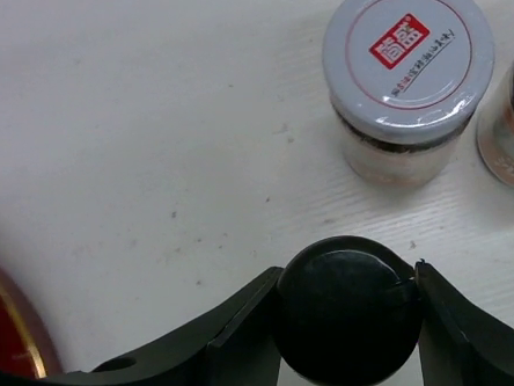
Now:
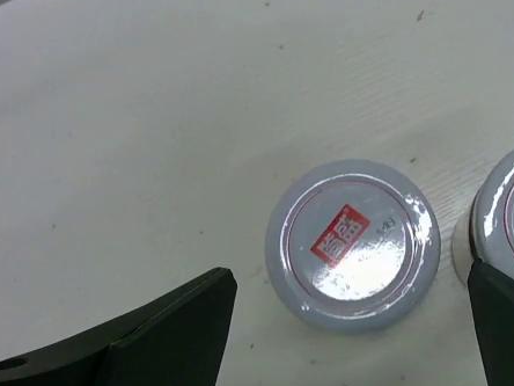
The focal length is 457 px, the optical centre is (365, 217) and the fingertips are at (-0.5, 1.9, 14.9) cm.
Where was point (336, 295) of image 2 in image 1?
[389, 95]
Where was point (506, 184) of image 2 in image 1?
out of view
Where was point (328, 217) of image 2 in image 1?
[389, 23]
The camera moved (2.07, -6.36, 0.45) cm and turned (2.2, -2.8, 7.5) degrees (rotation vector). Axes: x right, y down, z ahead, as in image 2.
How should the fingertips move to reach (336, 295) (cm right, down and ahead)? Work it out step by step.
In image 1: (389, 95)
Lens distortion: small
Corrected for the turn = (389, 95) rotated by (-2.2, 2.8, -7.5) degrees = (396, 110)
Shift in y = 110 - 295 = -185 px
Pixels from centre = 110 - 217 = -107 px
Depth = (focal length × move down - pixels from centre × move ahead) / shift = (457 × (-6.36) - (-107) × 0.45) / (-185) = (-2906.52 - (-48.15)) / (-185) = -2858.37 / (-185) = 15.5 cm
Right of the camera = (x - centre x) × depth / focal length = (336 - 365) × 15.5 / 457 = -1.0 cm
Down from the camera = (y - centre y) × depth / focal length = (295 - 217) × 15.5 / 457 = 2.6 cm
From the fingertips = (right, down, depth) - fingertips = (-1.0, 2.6, 15.5) - (-0.5, 1.9, 14.9) = (-0.5, 0.7, 0.6) cm
Between the fingers? yes
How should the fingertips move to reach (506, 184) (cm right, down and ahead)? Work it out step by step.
In image 1: out of view, so can't triangulate
Depth ≈ 15.6 cm
Right of the camera = (x - centre x) × depth / focal length = (506 - 365) × 15.6 / 457 = 4.8 cm
Down from the camera = (y - centre y) × depth / focal length = (184 - 217) × 15.6 / 457 = -1.1 cm
From the fingertips = (right, down, depth) - fingertips = (4.8, -1.1, 15.6) - (-0.5, 1.9, 14.9) = (5.3, -3.0, 0.7) cm
Between the fingers? no
